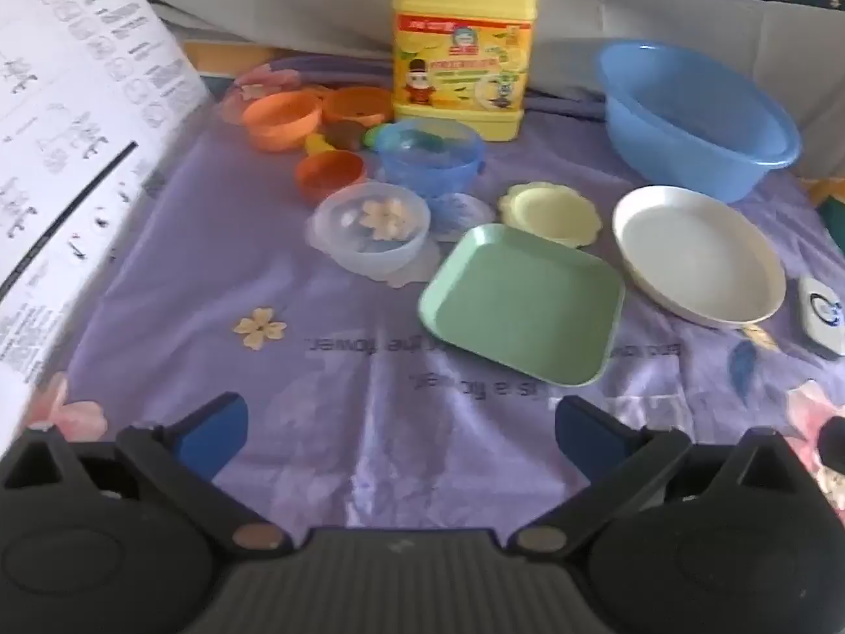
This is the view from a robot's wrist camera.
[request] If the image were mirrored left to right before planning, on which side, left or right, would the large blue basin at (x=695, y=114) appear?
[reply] left
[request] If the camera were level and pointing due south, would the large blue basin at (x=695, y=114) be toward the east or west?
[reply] west
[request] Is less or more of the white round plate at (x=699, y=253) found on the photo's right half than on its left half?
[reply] more
